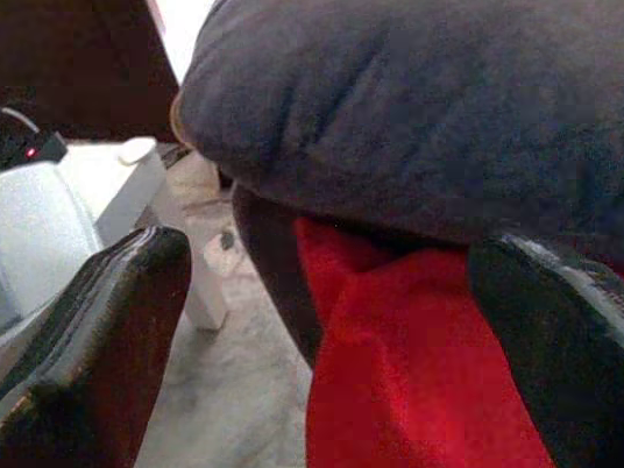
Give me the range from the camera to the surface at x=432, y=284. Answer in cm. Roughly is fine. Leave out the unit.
21
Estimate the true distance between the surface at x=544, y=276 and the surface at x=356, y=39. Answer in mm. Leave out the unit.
124
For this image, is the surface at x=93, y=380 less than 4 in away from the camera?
yes
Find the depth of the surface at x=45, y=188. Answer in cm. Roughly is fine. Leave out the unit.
43
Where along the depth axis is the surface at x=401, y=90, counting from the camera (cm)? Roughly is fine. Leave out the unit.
17
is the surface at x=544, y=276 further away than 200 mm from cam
no
